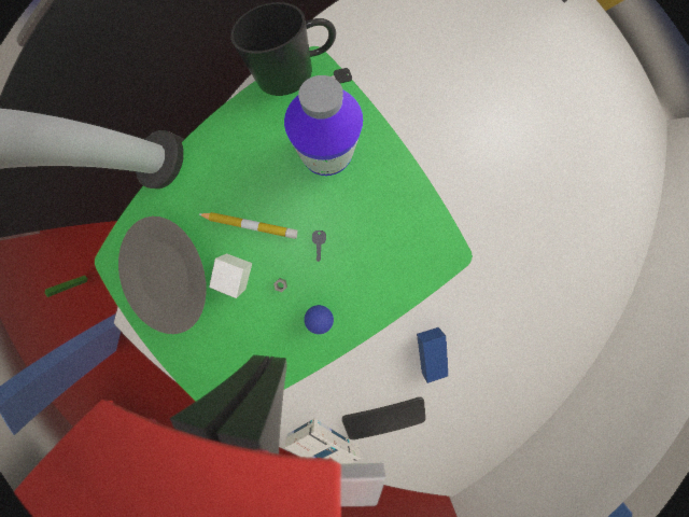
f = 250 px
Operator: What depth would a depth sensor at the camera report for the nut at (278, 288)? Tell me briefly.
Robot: Close to 33.3 cm.
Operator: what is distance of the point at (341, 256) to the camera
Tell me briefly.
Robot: Roughly 33.6 cm.
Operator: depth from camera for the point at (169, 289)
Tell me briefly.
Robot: Roughly 32.9 cm from the viewpoint.
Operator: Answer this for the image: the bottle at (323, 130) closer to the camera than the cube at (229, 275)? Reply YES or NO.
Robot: YES
